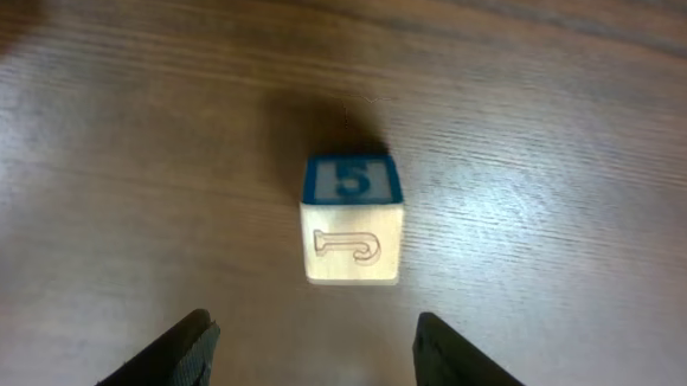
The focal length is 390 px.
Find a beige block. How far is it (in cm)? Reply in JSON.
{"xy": [351, 232], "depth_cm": 11.4}
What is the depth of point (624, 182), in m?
0.134
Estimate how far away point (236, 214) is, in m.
0.151
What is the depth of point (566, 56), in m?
0.113
